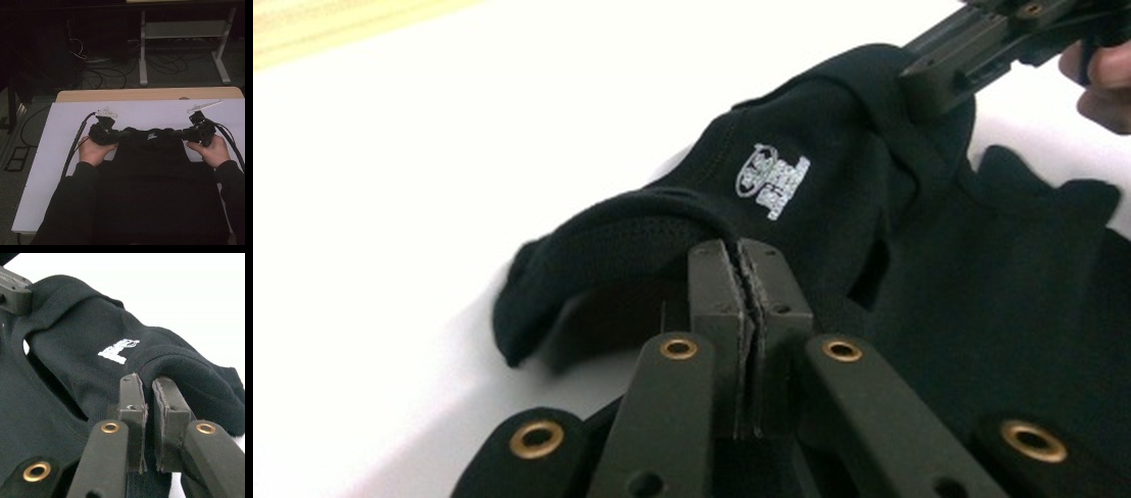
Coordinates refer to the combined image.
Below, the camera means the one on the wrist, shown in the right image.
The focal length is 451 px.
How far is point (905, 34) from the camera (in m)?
0.377
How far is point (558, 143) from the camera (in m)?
0.229
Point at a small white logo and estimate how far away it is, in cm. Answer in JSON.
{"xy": [776, 179], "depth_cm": 17.6}
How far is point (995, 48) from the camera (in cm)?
16.6
